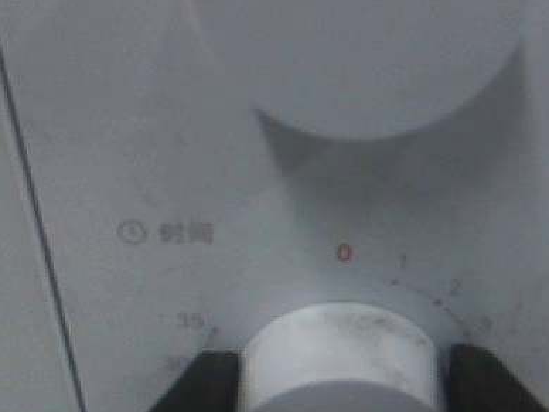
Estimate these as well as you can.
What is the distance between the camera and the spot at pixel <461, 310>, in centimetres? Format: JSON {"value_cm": 11.7}
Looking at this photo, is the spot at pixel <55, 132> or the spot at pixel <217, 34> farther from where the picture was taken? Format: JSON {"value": "spot at pixel <55, 132>"}
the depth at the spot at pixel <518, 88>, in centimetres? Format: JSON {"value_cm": 9.9}
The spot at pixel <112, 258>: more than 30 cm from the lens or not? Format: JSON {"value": false}
